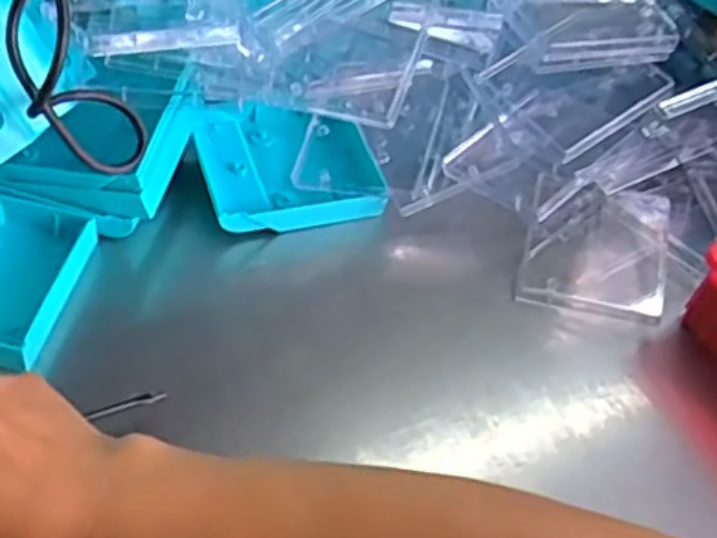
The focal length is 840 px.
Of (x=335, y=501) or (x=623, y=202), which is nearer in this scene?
(x=335, y=501)

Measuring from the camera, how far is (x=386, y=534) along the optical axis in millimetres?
319

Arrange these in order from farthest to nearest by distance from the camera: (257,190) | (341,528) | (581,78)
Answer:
1. (581,78)
2. (257,190)
3. (341,528)

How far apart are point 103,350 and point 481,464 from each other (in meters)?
0.214

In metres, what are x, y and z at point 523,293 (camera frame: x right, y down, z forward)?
(0.100, 0.015, 0.533)

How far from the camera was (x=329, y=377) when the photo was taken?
1.548ft

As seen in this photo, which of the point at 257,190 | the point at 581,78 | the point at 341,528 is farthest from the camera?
the point at 581,78

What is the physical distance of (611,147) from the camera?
0.551 metres

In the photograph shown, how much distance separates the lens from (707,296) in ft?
1.689

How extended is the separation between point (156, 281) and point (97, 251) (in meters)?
0.040

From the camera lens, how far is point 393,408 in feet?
1.526

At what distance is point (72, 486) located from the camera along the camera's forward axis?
0.326 m

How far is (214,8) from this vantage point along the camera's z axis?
1.726 ft

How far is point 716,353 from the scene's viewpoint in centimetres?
52.6

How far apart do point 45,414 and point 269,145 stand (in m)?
0.276

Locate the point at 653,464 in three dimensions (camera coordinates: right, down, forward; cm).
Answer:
(15.8, 10.5, 47.9)

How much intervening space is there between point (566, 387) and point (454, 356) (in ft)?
0.218

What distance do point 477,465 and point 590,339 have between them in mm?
121

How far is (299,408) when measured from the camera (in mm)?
457

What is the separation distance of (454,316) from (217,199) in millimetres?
161

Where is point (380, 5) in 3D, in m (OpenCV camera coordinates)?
(0.012, -0.166, 0.524)
